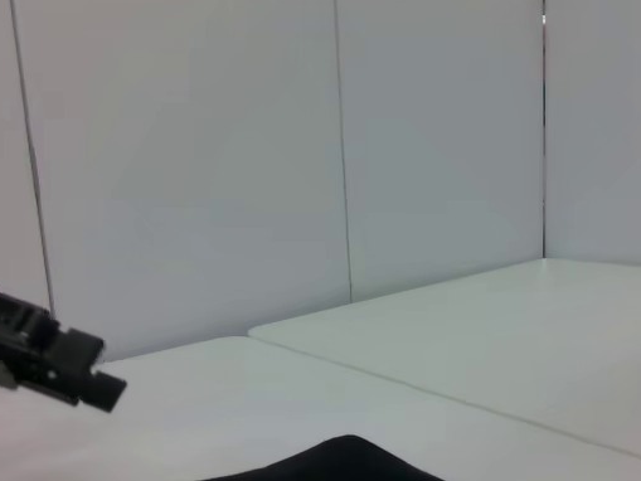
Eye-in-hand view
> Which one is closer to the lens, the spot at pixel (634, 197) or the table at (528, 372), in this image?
That's the table at (528, 372).
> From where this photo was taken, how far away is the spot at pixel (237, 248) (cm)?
Depth: 88.9 cm.
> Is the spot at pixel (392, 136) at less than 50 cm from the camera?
no
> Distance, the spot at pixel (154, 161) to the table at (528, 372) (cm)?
My estimate is 43.7 cm.
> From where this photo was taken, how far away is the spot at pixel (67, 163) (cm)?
Close to 76.3 cm.
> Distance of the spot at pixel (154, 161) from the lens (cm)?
Around 81.7 cm.
